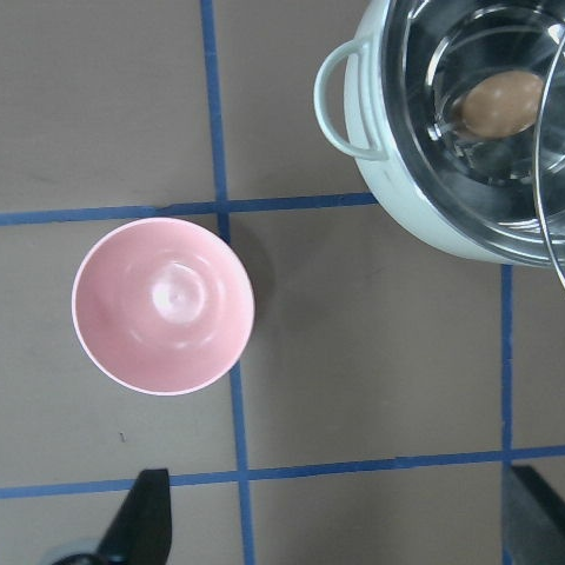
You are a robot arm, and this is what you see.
Query: Looking through the gripper camera, what's the vertical distance between the gripper's aim line and the pink bowl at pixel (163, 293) (centimetres)?
Result: Nudge it 1.9 cm up.
Query: Distance from the end of the fingers to the egg, please. Give it in centimetres.
Result: approx 30.9 cm
Query: By how much, and which way, is the pink bowl off to the side of the gripper (centimetres)?
Result: Looks like 11.7 cm to the left.
Query: How far must I push the gripper forward so the fingertips line up with the pink bowl (centimetres)?
Result: Around 29.1 cm forward.
